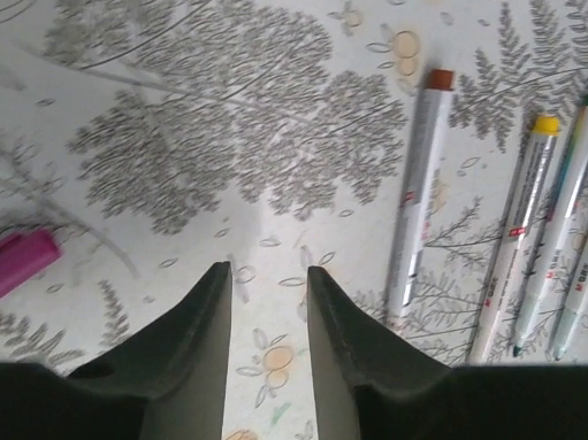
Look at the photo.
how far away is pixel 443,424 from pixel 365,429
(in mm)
roughly 21 millimetres
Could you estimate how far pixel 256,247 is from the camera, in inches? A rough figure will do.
roughly 7 inches
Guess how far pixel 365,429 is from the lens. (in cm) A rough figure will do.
roughly 6 centimetres
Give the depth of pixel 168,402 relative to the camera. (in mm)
roughly 66 millimetres
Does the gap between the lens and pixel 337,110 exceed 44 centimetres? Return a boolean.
false
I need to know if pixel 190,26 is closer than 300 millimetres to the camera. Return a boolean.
true
